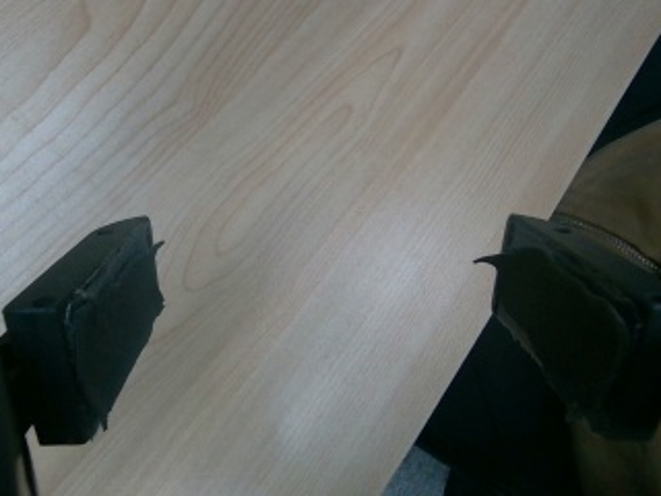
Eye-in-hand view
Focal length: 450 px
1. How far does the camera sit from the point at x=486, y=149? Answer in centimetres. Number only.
25.9
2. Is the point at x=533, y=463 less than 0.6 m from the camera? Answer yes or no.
Yes
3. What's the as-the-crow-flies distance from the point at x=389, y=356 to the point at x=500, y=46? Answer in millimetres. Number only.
195
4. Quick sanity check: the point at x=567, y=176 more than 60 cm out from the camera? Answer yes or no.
No
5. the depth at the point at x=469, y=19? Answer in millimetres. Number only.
271
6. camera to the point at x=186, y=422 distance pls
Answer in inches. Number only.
7.6
